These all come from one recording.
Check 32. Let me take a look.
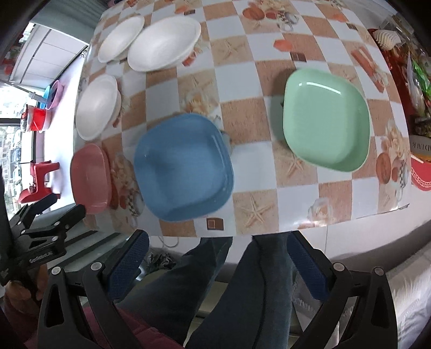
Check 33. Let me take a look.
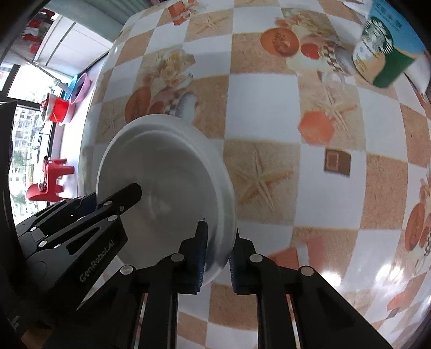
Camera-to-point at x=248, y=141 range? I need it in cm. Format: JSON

{"estimate_cm": 14.9}

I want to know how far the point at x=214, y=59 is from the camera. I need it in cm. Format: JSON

{"estimate_cm": 15.6}

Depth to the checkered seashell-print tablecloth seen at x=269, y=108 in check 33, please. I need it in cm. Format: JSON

{"estimate_cm": 14.1}

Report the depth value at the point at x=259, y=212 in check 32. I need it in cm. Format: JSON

{"estimate_cm": 24.8}

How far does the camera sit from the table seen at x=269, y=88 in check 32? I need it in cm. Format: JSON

{"estimate_cm": 21.8}

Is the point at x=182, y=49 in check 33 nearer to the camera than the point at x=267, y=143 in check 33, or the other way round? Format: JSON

{"estimate": "point at x=267, y=143 in check 33"}

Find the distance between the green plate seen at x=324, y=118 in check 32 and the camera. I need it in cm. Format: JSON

{"estimate_cm": 20.6}

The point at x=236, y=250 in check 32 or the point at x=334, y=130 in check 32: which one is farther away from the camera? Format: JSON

{"estimate": "point at x=236, y=250 in check 32"}

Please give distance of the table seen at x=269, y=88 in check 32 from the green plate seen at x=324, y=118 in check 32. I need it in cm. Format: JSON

{"estimate_cm": 10.0}

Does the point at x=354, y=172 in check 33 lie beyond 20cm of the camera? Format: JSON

{"estimate": false}

